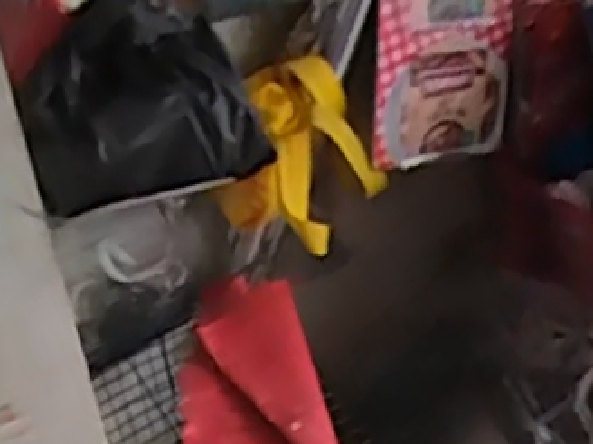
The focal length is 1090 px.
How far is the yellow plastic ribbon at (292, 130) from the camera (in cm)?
83.3
